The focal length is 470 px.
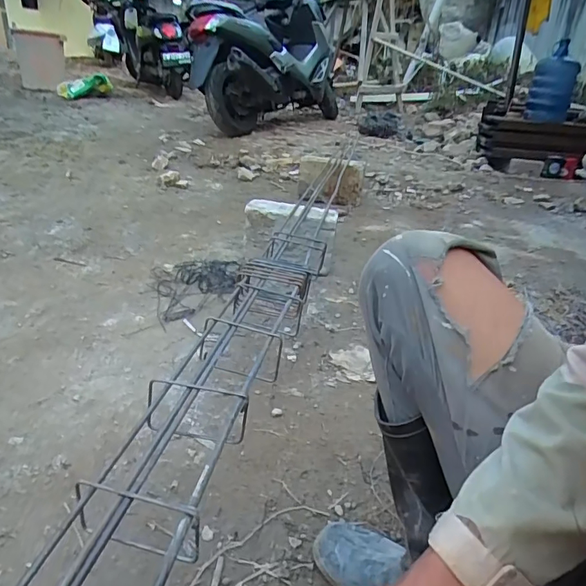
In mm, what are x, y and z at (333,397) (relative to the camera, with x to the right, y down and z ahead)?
(85, 222, 989)

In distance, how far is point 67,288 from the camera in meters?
1.326

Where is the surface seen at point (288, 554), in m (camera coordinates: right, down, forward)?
(-0.006, 0.378, 0.672)

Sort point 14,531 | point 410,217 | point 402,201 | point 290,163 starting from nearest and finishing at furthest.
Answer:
point 14,531
point 410,217
point 402,201
point 290,163

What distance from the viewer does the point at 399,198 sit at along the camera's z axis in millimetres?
2466

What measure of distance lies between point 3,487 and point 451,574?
72.6 centimetres

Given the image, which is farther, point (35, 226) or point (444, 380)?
point (35, 226)

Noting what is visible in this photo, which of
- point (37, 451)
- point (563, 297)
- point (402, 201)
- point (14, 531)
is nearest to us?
point (14, 531)

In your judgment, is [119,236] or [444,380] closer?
[444,380]

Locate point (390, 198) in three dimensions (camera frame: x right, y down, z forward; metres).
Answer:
(0.516, -0.499, 2.462)

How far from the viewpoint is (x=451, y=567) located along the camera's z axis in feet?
0.972

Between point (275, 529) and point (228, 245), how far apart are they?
112.4 centimetres

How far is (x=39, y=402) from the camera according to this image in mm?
908

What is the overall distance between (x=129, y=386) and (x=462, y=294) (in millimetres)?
739

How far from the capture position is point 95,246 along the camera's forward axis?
162.3cm

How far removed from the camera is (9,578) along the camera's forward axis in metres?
0.618

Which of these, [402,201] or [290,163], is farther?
[290,163]

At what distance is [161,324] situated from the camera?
1187 millimetres

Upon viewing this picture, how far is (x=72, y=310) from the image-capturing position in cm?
121.7

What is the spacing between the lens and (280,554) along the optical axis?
0.671m

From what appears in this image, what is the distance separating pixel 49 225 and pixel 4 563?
1429 mm

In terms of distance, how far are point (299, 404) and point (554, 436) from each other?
0.673 meters

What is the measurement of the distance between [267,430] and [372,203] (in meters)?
1.712
